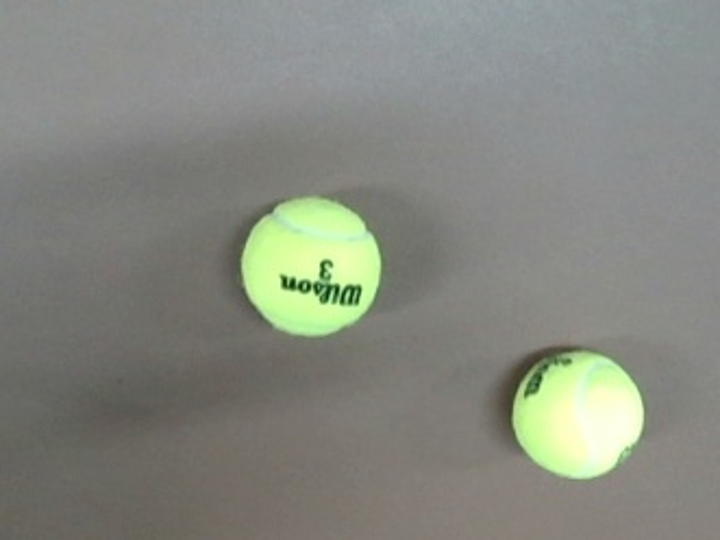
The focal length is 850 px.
Question: How wide is the tennis ball at (312, 266), so I know how far to open the claw in cm?
Answer: 6.6 cm

Question: I'd like the distance from the camera to the tennis ball at (312, 266). [cm]
Answer: 39.5 cm

